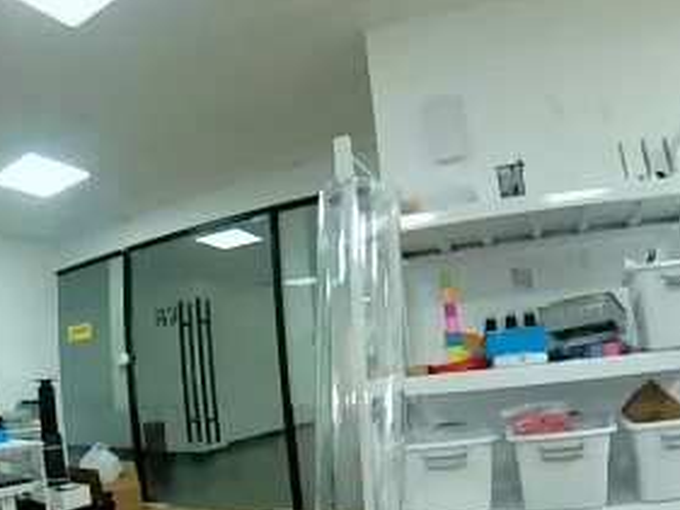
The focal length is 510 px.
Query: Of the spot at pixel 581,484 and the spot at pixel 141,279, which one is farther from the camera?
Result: Farther: the spot at pixel 141,279
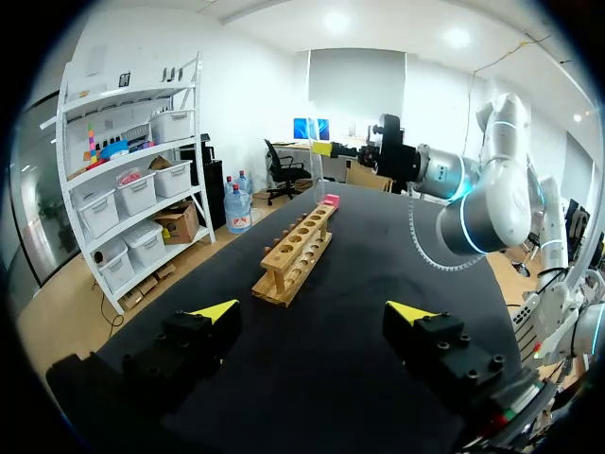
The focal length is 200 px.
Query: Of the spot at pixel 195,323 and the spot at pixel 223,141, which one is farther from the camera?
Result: Farther: the spot at pixel 223,141
